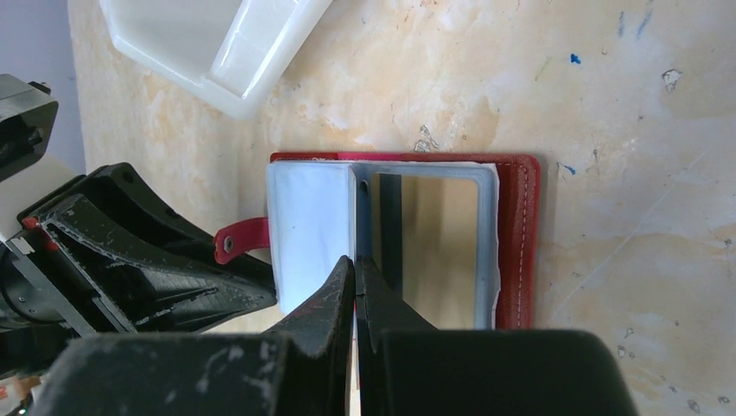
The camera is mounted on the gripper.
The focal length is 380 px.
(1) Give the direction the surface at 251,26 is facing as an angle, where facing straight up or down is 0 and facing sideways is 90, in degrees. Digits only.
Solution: 39
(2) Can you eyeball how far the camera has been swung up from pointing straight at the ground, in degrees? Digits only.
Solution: 44
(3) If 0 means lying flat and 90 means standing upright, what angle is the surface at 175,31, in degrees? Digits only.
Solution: 88
